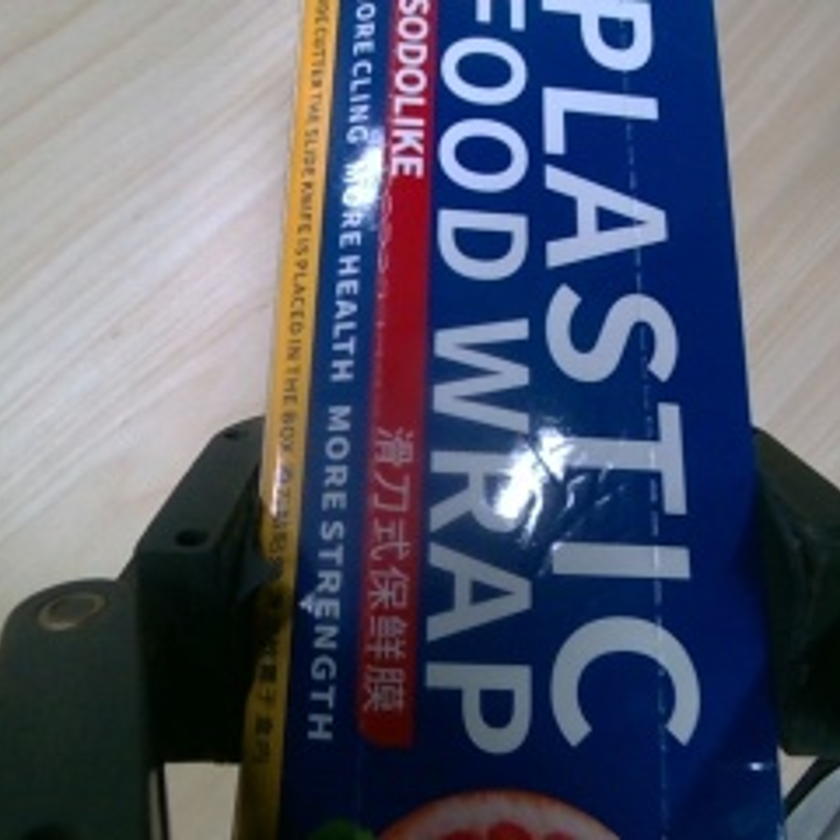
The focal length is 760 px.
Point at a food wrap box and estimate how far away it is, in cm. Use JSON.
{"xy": [509, 670], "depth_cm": 7.7}
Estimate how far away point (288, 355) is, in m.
0.09
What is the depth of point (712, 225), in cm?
9.4
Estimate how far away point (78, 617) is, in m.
0.07
